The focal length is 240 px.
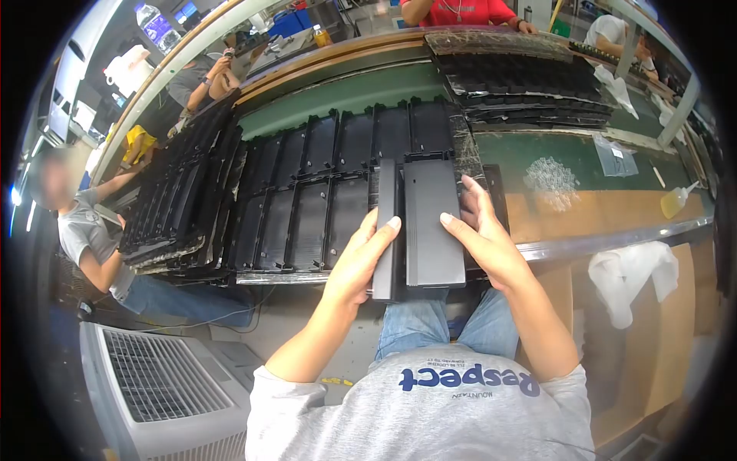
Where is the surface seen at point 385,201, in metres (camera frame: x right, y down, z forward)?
(0.014, -0.041, 0.265)

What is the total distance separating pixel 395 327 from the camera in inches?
21.52

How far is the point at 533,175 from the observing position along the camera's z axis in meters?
0.400

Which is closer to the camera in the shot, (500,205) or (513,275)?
(513,275)

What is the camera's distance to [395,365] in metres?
0.267

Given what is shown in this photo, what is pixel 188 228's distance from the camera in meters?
0.310

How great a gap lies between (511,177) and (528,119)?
5.81 inches

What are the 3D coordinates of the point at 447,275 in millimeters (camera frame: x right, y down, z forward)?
(82, 42, 249)

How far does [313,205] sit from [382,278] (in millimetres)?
235

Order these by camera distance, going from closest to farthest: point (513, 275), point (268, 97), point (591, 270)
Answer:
point (513, 275) → point (591, 270) → point (268, 97)

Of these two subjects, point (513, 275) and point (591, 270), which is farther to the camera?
point (591, 270)

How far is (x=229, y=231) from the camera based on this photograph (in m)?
0.422

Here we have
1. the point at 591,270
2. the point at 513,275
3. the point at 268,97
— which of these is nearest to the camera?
the point at 513,275

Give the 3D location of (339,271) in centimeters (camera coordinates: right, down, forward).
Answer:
(-3.4, 3.5, 24.0)

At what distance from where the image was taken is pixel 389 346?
0.535 m

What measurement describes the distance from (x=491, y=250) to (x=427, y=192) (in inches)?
4.36

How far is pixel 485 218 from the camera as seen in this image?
24.1cm

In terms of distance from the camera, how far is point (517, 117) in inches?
14.93

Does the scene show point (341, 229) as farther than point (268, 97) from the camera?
No

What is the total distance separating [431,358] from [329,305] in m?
0.150

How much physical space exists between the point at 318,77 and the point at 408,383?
91.0cm

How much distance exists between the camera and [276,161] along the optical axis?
471 mm

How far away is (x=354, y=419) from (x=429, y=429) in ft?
0.239
